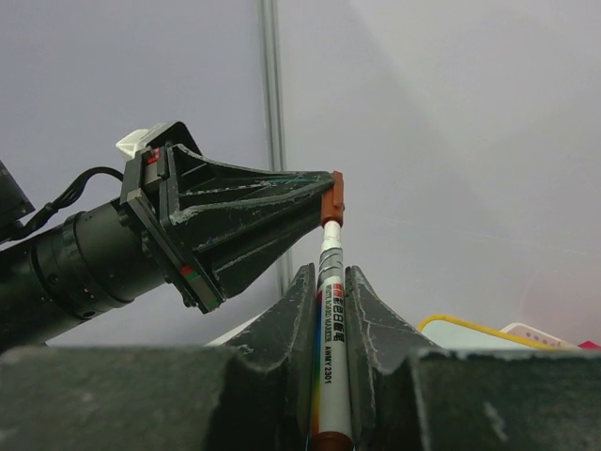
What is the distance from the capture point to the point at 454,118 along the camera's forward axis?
682 mm

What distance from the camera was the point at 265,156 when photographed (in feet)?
3.12

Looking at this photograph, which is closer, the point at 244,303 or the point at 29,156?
the point at 29,156

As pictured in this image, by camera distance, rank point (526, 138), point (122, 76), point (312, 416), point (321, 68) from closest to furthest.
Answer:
point (312, 416) < point (526, 138) < point (122, 76) < point (321, 68)

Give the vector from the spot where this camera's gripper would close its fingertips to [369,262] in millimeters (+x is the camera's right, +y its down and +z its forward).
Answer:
(142, 64, 735)

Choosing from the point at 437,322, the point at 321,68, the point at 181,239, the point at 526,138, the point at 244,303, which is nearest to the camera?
the point at 181,239

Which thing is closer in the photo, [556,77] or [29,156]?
[556,77]

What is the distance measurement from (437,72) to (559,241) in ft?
1.14

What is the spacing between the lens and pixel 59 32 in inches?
24.18

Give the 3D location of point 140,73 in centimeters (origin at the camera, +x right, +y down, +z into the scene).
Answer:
(-26.9, -25.7, 71.1)

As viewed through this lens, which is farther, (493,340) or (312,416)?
(493,340)

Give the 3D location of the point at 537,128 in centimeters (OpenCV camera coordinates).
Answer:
(36.9, -15.2, 59.9)

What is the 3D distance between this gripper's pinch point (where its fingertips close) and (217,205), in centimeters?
7.7

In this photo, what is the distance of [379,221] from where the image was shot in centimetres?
83.9

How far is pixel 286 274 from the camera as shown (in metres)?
1.06

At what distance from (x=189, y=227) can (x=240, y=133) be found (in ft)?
2.37

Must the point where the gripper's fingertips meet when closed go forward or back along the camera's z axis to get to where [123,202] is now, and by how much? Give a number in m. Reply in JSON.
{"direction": "forward", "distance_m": 0.050}

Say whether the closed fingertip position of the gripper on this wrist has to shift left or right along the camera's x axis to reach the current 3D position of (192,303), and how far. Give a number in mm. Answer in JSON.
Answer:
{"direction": "left", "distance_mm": 68}

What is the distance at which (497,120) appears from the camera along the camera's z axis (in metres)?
0.64

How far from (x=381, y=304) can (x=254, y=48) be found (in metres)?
0.88

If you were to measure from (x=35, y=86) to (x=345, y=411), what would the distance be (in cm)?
68.6

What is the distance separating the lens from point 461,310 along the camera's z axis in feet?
2.51

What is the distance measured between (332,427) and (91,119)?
2.308 feet

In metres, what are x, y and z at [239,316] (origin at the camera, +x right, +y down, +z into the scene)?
(-0.141, 0.215, 0.980)

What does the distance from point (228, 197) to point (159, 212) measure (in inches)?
1.43

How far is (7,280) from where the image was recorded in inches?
8.82

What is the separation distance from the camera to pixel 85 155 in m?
0.67
